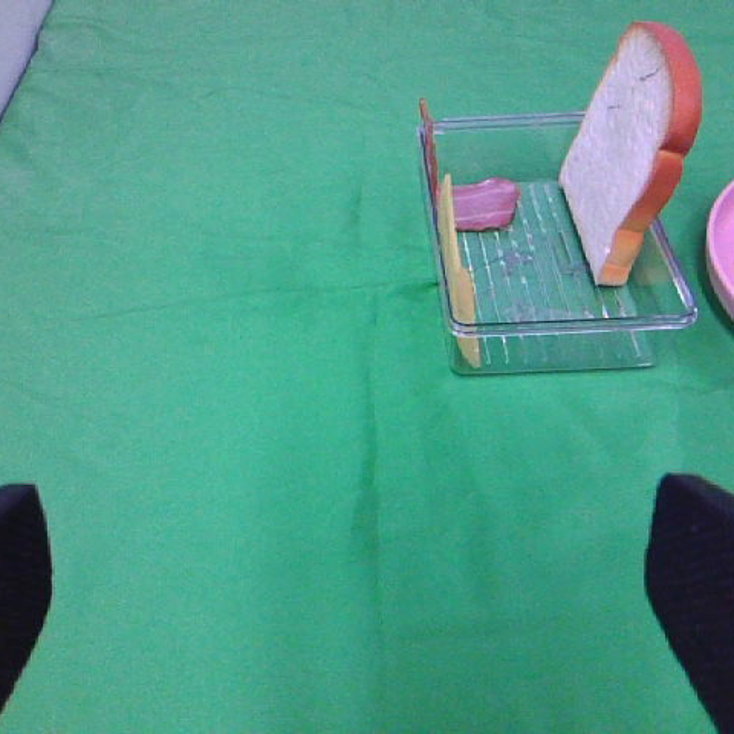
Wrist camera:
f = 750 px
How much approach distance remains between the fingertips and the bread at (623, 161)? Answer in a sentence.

In the gripper's forward direction, the gap from the tips to the bread at (623, 161) measures 0.349 m.

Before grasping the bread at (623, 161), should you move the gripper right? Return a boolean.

true

